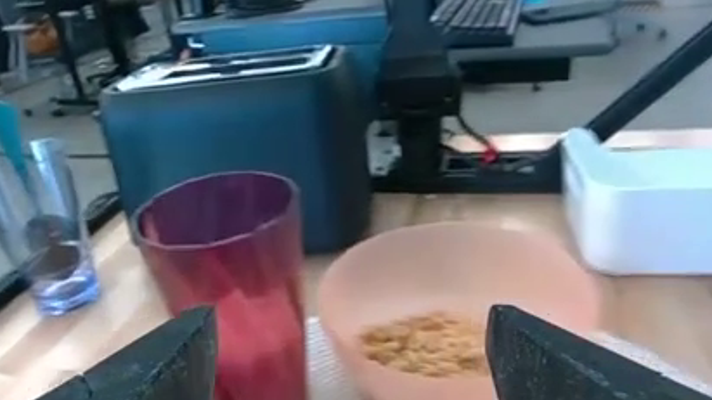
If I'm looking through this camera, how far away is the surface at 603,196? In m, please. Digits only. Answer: 0.444
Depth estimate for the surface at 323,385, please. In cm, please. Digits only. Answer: 38.3
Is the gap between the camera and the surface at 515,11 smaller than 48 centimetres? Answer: Nope.
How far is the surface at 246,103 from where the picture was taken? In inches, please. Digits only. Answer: 18.7
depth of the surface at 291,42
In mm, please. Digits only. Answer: 1021
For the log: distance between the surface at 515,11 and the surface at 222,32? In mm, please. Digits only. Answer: 548
